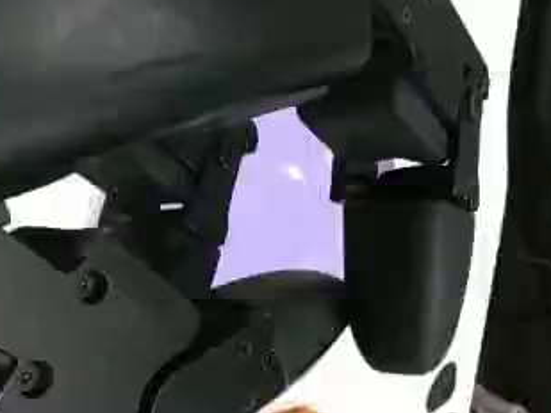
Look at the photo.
* **nearer the camera, pixel [505, 91] or pixel [494, 355]:** Pixel [505, 91].
* **which nearer pixel [460, 406] or pixel [532, 198]:** Pixel [460, 406].
* **pixel [541, 344] distance to camera:** 953 mm.
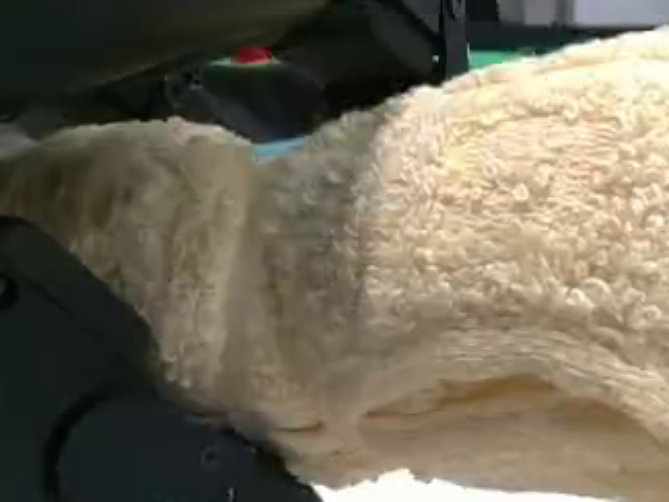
* **pixel [527, 270] distance to camera:** 97 mm.
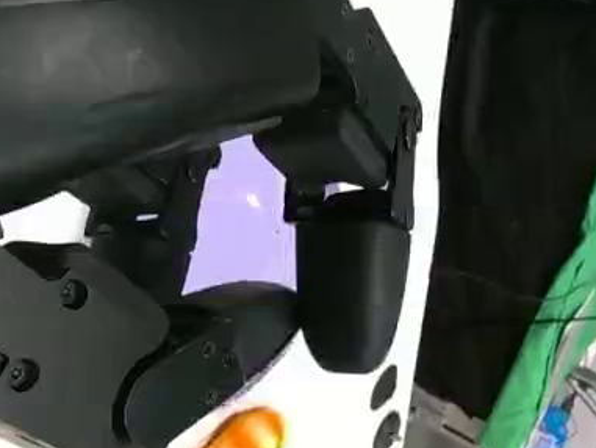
* **pixel [348, 419] distance to camera:** 624 mm.
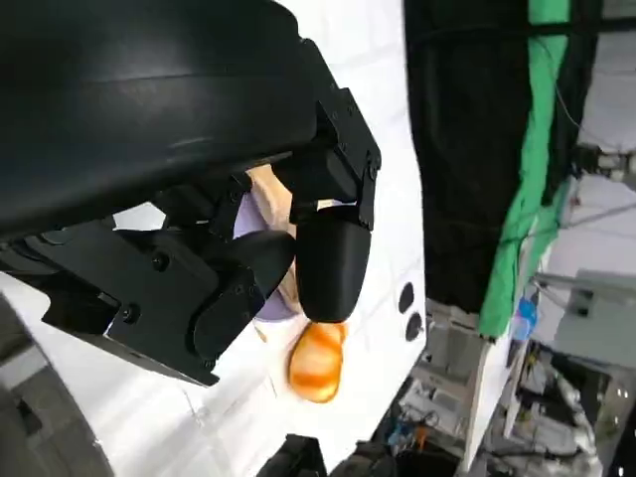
* **pixel [482, 364] distance to camera:** 1093 mm.
